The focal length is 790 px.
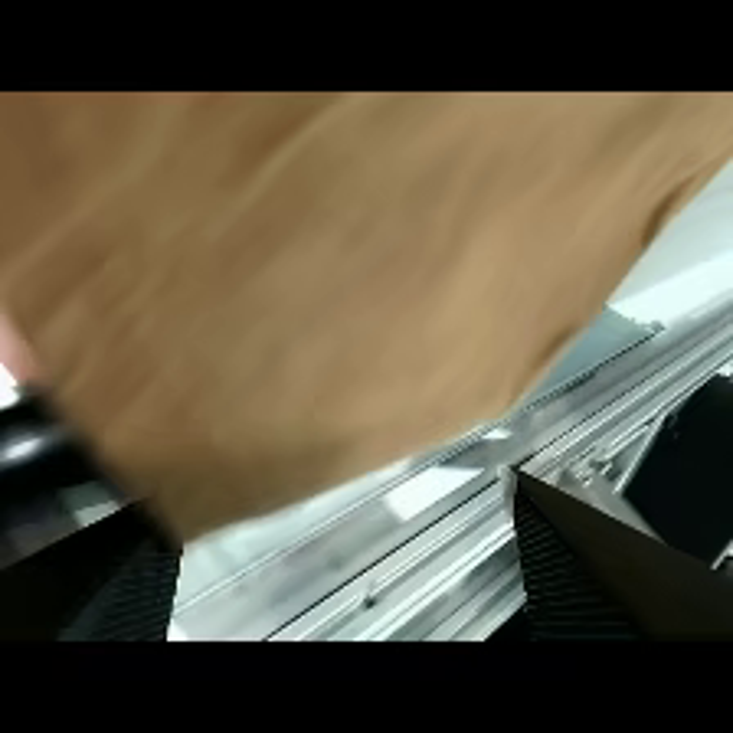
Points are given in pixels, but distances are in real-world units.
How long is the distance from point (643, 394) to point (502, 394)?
0.15 m

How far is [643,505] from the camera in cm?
52.5

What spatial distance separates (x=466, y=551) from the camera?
336mm

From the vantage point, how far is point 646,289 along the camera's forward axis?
326mm

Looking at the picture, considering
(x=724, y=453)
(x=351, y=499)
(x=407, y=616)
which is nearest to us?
(x=351, y=499)

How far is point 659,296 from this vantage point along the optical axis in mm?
341

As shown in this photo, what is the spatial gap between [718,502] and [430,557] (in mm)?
269

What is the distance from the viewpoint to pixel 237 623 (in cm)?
23.7

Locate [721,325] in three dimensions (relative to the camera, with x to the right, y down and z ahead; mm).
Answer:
(210, -30, 434)

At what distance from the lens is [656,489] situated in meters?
0.52

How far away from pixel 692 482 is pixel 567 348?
261mm

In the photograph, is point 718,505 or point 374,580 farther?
point 718,505

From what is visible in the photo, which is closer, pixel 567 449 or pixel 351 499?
pixel 351 499

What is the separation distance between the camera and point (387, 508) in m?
0.26

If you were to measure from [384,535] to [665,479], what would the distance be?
12.19 inches

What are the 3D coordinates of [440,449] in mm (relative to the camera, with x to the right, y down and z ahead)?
(33, 24, 265)

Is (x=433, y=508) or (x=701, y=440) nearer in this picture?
(x=433, y=508)

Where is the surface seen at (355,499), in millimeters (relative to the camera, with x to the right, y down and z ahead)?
(4, 37, 244)

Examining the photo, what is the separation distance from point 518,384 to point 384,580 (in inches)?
3.49

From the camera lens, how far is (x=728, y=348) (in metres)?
0.47

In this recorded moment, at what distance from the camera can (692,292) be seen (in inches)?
14.54

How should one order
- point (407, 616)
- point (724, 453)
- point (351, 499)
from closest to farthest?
1. point (351, 499)
2. point (407, 616)
3. point (724, 453)

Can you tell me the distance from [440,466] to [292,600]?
0.07 metres
